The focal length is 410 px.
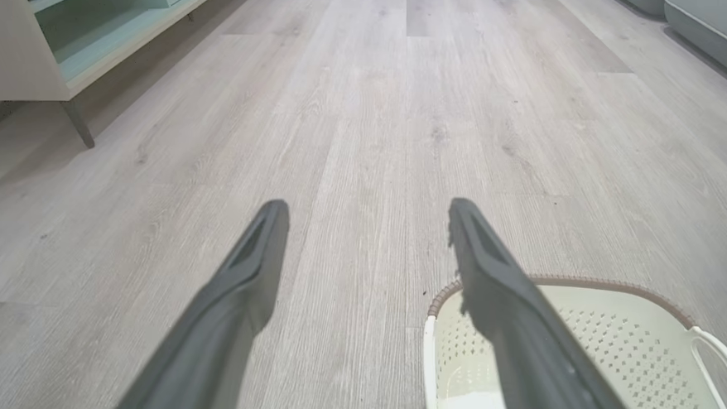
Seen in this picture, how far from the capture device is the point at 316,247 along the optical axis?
0.77m

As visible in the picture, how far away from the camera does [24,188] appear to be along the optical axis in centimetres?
95.6

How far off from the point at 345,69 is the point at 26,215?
0.94 m

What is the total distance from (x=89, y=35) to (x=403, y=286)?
115.0 cm

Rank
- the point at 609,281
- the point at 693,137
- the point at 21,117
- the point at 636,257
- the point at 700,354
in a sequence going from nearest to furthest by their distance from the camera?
the point at 700,354 < the point at 609,281 < the point at 636,257 < the point at 693,137 < the point at 21,117

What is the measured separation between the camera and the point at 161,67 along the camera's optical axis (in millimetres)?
1417

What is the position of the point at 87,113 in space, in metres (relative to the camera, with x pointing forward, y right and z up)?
(1.194, -0.820, 0.269)

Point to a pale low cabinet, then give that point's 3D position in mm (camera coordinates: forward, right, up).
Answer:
(20, 0), at (730, -653, 385)

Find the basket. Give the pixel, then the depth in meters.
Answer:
[631,356], 0.515 meters

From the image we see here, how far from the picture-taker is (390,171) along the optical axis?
926 millimetres

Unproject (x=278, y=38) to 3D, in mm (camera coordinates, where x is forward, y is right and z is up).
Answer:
(1590, -346, 671)

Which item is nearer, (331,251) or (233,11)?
(331,251)

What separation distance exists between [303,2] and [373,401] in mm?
1918

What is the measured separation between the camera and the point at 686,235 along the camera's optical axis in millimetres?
742

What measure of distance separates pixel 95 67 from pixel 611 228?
4.063ft

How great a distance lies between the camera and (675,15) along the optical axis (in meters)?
1.41

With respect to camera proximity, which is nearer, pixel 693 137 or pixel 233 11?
pixel 693 137

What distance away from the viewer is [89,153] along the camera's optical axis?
1.04 m

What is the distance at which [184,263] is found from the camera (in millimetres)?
764
